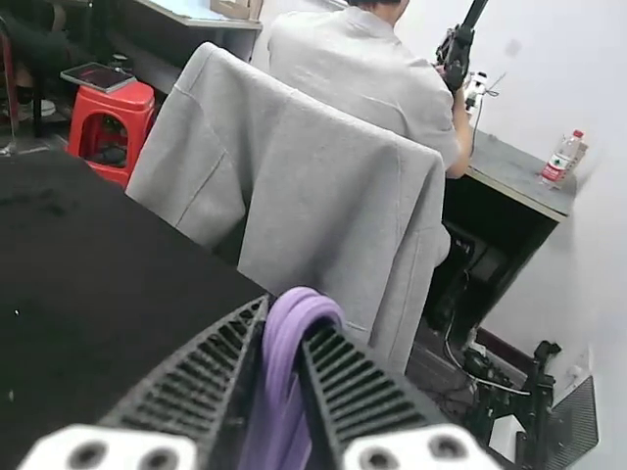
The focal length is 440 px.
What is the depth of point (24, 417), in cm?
41.0
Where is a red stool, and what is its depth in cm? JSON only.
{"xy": [129, 105], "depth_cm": 168.8}
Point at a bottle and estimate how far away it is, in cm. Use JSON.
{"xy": [562, 159], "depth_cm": 174.0}
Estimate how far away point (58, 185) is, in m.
0.698
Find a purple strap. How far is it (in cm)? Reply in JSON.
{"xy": [277, 445], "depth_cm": 11.8}
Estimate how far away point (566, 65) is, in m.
1.762
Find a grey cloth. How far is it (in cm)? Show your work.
Position in the image: (338, 195)
Edges: (151, 134), (433, 268)
Span in the image = sqrt((433 - 151)^2 + (268 - 134)^2) = 312 px
Physical span: about 58.1 cm
Distance = focal length * physical span / span in the image = 440 * 58.1 / 312 = 81.9 cm
